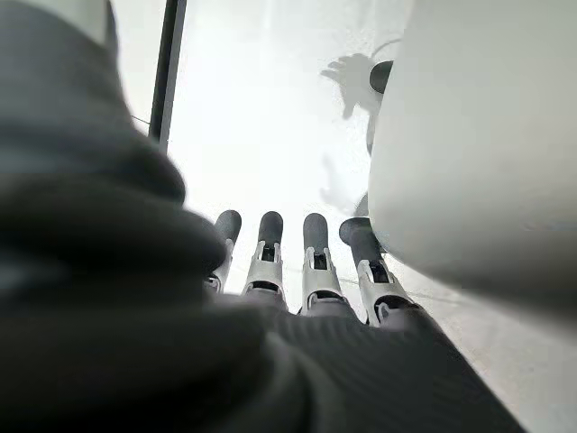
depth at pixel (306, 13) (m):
0.52
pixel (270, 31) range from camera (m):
0.53
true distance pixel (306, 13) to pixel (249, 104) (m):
0.21
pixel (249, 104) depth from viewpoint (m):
0.53
